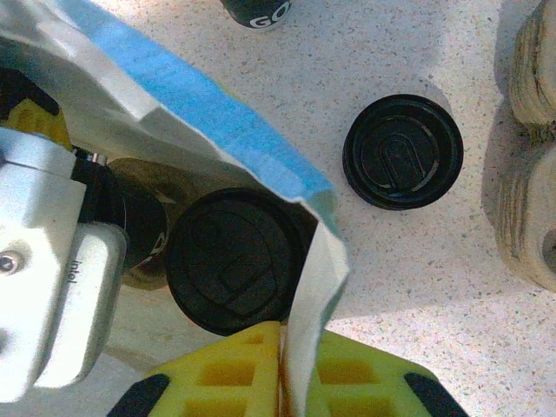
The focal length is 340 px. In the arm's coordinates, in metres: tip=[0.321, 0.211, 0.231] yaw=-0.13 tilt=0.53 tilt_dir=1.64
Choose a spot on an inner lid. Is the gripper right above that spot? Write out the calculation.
Inner lid: at (230, 261)
Going straight down, the gripper lands at: (303, 284)
Offset right in the image: about -0.041 m
Offset up in the image: about 0.013 m
Image right, in the arm's axes = (cos(yaw), sin(yaw)) = (cos(-0.13), sin(-0.13)) = (0.992, -0.130)
Image up, in the arm's axes = (-sin(yaw), cos(yaw)) = (0.130, 0.992)
Move = offset right * image right + offset up * image up = -0.041 * (0.992, -0.130) + 0.013 * (0.130, 0.992) = (-0.039, 0.018) m
Goal = tip + move = (0.321, 0.211) + (-0.039, 0.018) = (0.282, 0.229) m
Distance to move = sqrt((-0.039)^2 + 0.018^2) = 0.043 m
Lined up (within 0.02 m)? 0.043 >= 0.02, so no
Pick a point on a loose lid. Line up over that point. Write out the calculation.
Loose lid: at (403, 152)
Going straight down, the gripper lands at: (303, 284)
Offset right in the image: about 0.079 m
Offset up in the image: about 0.094 m
Image right, in the arm's axes = (cos(yaw), sin(yaw)) = (cos(-0.13), sin(-0.13)) = (0.992, -0.130)
Image up, in the arm's axes = (-sin(yaw), cos(yaw)) = (0.130, 0.992)
Move = offset right * image right + offset up * image up = 0.079 * (0.992, -0.130) + 0.094 * (0.130, 0.992) = (0.091, 0.083) m
Goal = tip + move = (0.321, 0.211) + (0.091, 0.083) = (0.412, 0.294) m
Distance to move = sqrt(0.091^2 + 0.083^2) = 0.123 m
Already lined up (within 0.02 m)? 0.123 >= 0.02, so no
